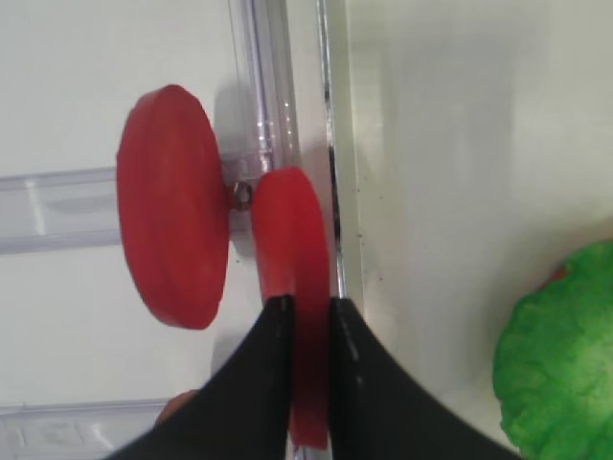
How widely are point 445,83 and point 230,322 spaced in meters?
0.140

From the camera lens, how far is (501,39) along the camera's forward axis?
0.181 meters

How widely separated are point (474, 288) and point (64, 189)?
0.607 ft

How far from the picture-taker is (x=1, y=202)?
0.690 ft

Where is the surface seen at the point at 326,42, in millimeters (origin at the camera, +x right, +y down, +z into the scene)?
(7, -65, 184)

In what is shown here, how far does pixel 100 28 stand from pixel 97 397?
0.170 m

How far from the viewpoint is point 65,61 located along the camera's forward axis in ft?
0.638

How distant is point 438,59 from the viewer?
184mm

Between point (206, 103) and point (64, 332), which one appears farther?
point (64, 332)

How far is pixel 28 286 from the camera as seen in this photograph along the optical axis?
0.219m

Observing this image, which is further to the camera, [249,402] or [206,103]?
[206,103]

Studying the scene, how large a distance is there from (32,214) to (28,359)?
0.074 m

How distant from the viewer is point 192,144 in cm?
15.3

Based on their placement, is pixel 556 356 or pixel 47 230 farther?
pixel 47 230

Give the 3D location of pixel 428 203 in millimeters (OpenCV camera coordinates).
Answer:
(51, -2, 199)

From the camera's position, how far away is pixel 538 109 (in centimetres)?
18.6

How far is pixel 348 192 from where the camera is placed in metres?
0.199

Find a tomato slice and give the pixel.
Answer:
(292, 278)
